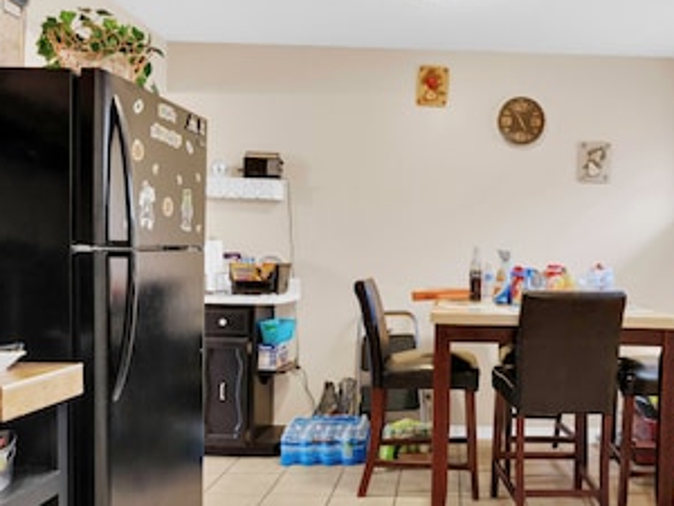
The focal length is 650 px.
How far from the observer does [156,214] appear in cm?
222

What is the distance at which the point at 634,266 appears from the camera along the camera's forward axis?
3.87 meters

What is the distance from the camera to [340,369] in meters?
4.16

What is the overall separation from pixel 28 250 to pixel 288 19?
7.38 ft

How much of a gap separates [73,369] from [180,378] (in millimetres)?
615

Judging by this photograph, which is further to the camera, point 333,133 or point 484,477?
point 333,133

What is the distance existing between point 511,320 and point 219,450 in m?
2.05

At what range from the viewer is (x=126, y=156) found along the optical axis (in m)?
2.02

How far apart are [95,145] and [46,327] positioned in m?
0.52

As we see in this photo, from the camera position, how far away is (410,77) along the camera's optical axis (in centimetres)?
408

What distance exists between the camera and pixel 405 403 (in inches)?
158

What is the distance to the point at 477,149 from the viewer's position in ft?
13.2

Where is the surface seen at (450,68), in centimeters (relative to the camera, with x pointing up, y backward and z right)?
(116, -403, 74)

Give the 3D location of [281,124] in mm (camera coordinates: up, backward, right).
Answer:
(800, -4208, -306)

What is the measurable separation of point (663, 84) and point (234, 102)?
2.72m

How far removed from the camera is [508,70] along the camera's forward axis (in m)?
3.98

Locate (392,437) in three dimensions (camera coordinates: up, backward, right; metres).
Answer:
(-1.01, -3.50, 0.32)

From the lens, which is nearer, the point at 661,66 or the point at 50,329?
the point at 50,329

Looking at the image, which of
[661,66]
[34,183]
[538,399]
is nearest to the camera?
[34,183]

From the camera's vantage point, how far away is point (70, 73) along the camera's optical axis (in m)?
1.92

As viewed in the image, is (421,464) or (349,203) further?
(349,203)

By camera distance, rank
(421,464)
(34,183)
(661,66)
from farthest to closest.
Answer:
(661,66)
(421,464)
(34,183)

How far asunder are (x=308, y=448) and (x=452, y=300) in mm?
1172
